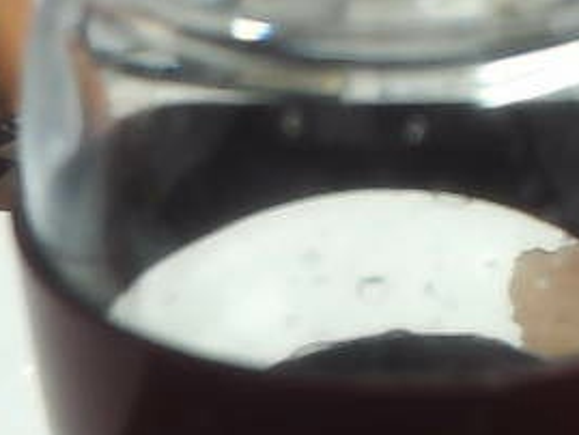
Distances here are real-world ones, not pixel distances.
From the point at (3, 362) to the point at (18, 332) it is 1 cm.
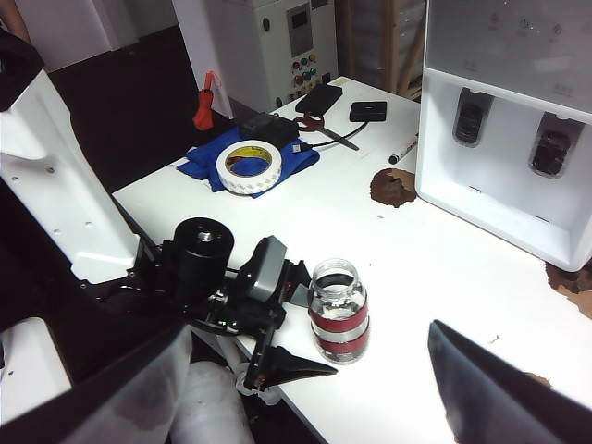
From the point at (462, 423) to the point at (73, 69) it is 411 cm.
